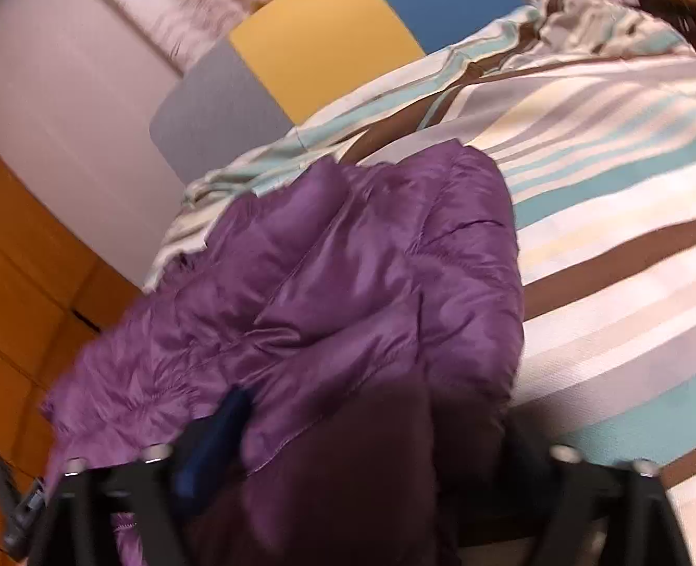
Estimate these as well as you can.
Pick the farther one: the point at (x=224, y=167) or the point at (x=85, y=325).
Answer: The point at (x=85, y=325).
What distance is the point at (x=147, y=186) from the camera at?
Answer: 116.9 cm.
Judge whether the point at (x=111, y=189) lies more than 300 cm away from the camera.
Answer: No.
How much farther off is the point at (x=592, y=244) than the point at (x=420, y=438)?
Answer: 4.2 cm.
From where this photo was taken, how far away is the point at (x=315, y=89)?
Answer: 70.1 cm.
